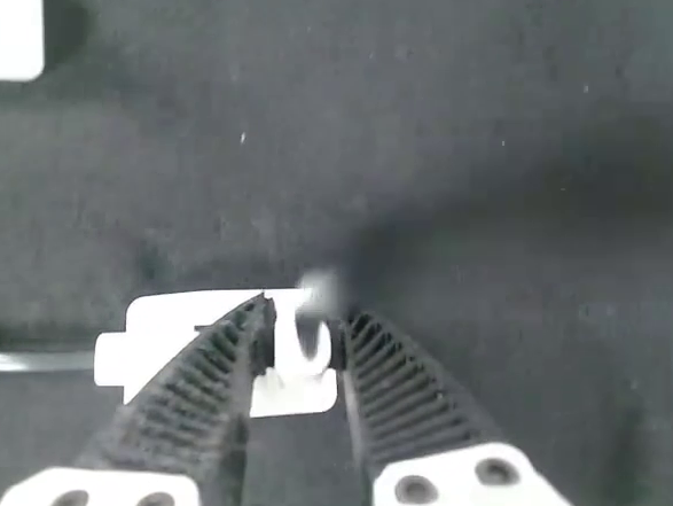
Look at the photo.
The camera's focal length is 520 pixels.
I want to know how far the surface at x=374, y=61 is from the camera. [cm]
13.9 centimetres
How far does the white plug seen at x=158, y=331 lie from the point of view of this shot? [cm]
13.1 centimetres
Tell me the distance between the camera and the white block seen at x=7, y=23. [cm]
12.5 centimetres
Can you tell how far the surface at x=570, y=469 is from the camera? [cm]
15.2 centimetres
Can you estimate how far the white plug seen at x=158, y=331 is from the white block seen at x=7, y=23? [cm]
8.3 centimetres
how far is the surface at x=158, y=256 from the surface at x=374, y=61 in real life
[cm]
7.6 centimetres
